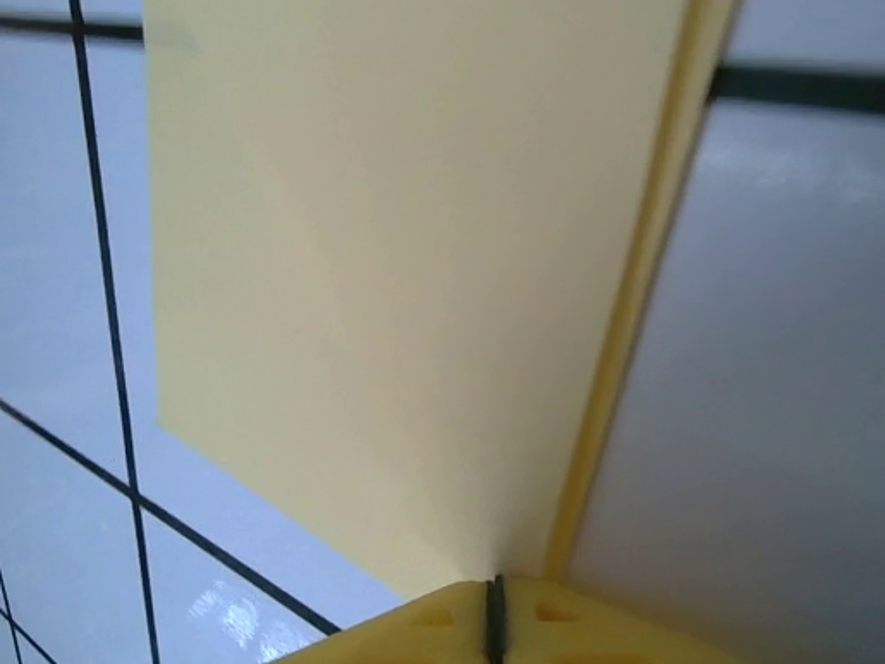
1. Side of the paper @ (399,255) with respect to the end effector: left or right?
Left
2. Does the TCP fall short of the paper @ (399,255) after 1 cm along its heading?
Yes
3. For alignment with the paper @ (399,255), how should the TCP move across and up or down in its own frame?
Left by 1.3 cm, up by 4.4 cm
